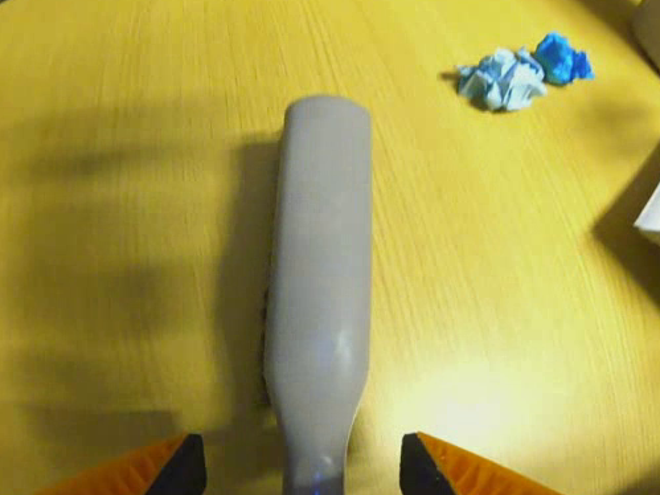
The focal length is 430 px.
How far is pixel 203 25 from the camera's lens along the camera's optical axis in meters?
0.243

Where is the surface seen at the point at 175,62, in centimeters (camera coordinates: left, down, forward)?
(9.5, -13.2, 23.0)

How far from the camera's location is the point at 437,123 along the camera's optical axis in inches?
9.04

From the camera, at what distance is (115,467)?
100 mm

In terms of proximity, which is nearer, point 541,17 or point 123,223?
point 123,223

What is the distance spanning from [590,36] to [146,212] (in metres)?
0.400

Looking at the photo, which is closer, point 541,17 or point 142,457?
point 142,457

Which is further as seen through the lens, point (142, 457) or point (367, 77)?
point (367, 77)

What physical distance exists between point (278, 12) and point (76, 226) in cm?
21.0

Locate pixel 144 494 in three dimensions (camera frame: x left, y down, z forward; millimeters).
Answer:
(50, 77, 89)

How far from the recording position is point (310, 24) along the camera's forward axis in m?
0.252

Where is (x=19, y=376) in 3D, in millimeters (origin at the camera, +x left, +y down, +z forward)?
(157, 74, 162)

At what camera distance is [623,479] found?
0.584ft

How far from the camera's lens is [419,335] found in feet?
0.631

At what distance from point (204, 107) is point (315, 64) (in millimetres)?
75

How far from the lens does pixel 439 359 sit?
19.0 centimetres

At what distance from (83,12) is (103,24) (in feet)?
0.108

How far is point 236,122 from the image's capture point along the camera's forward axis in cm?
21.8

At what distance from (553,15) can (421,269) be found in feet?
1.029

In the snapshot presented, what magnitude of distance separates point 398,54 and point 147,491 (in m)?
0.284

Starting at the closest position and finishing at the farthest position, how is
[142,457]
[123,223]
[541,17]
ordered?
1. [142,457]
2. [123,223]
3. [541,17]

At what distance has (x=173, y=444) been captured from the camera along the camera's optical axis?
4.80 inches

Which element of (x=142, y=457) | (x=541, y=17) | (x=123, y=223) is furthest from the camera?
(x=541, y=17)
